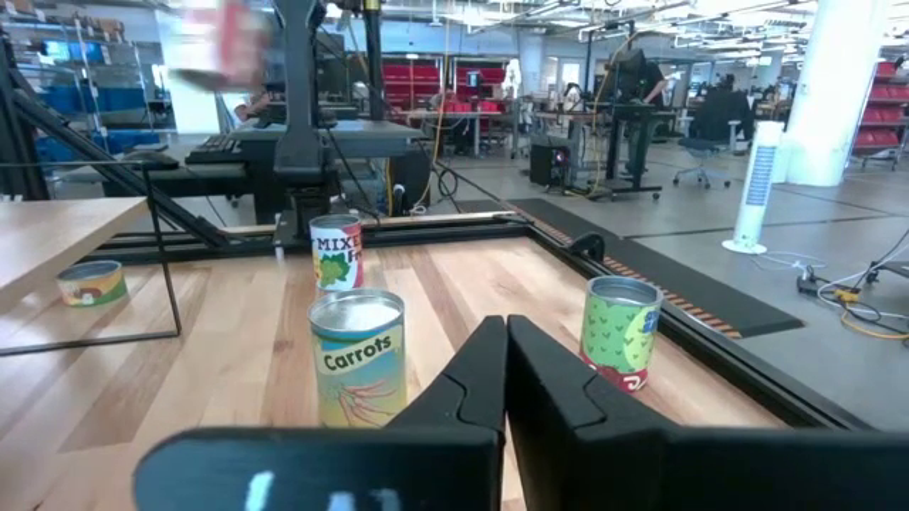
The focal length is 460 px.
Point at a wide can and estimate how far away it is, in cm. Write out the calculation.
Position in the image: (358, 314)
Opposite edges: (315, 360), (404, 356)
Span in the image = sqrt((404 - 315)^2 + (360 - 356)^2) = 89 px
True span: about 6.0 cm
Distance from the camera = focal length * true span / span in the image = 460 * 6.0 / 89 = 31.0 cm
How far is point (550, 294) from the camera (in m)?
0.599
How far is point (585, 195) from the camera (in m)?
5.036
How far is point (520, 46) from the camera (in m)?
4.945
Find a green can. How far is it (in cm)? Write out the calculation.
Position in the image: (622, 304)
Opposite edges: (583, 325), (652, 339)
Span in the image = sqrt((652 - 583)^2 + (339 - 325)^2) = 70 px
True span: about 5.8 cm
Distance from the camera = focal length * true span / span in the image = 460 * 5.8 / 70 = 38.1 cm
